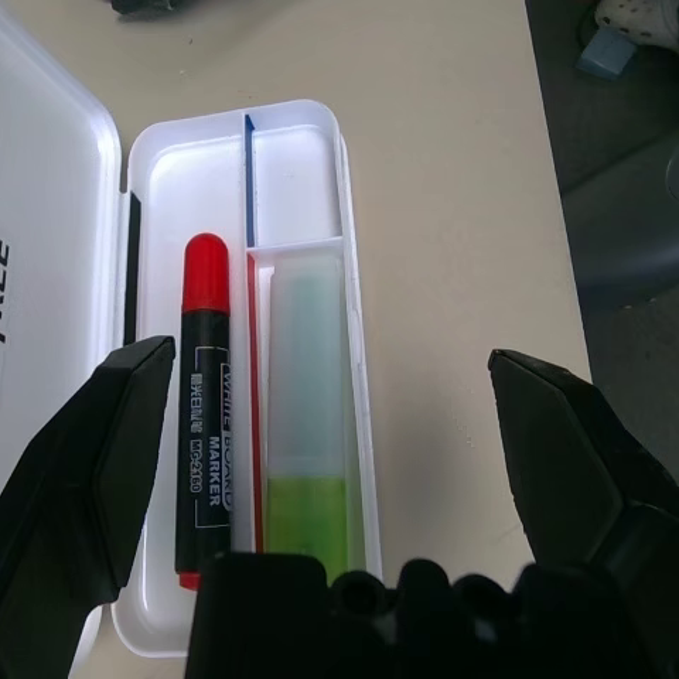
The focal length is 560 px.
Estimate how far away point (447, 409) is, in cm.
18.9
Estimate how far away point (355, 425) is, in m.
0.19
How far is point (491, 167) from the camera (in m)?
0.21
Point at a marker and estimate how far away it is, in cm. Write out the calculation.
Position in the image: (204, 409)
Opposite edges: (180, 411), (229, 412)
Span in pixels = sqrt((229 - 180)^2 + (412 - 411)^2) = 49 px
Real span ≈ 1.7 cm
Depth = focal length * real span / span in pixels = 560 * 1.7 / 49 = 19.4 cm
